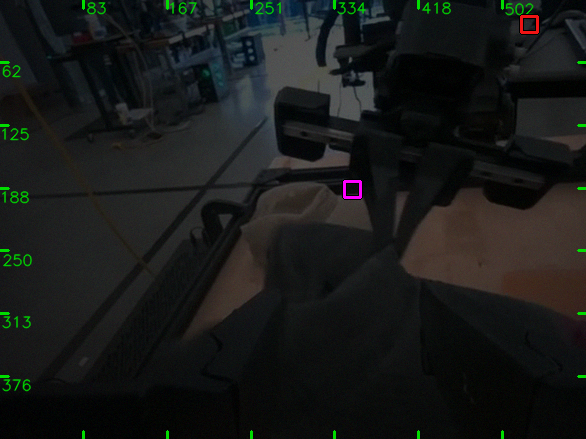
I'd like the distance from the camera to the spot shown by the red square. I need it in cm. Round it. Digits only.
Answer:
94
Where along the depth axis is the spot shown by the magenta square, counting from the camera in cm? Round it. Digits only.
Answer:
66
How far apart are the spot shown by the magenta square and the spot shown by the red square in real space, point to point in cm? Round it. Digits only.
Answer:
70
